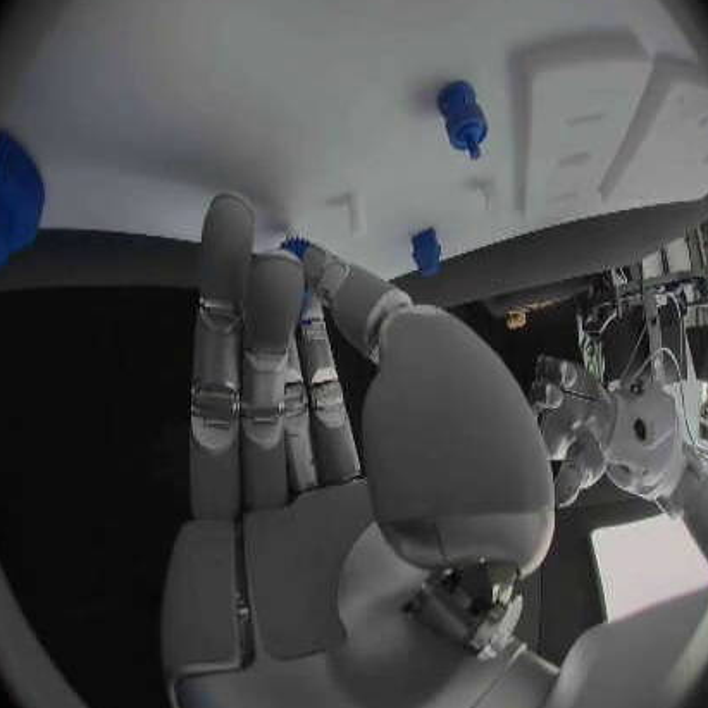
is point (417, 207) nearer to camera compared to point (509, 118)
Answer in JSON. -> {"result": false}
Is the gap between the camera and point (484, 209) smaller than 20 centimeters? Answer in JSON. -> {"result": true}
Say the depth of point (441, 145). (in centimeters) Answer in JSON. -> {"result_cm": 7.9}
Point (533, 164): more than 20 centimeters from the lens or not? Answer in JSON. -> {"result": false}
What's the z-distance of point (538, 133) from the camera (centimeters)? Answer in JSON. -> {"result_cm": 5.9}
What distance separates point (211, 162) from the camera (centimeters)? Answer in JSON. -> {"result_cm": 6.7}
Tell me the distance between point (211, 162) and point (509, 118). (in centimeters) Answer in JSON. -> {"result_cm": 11.6}
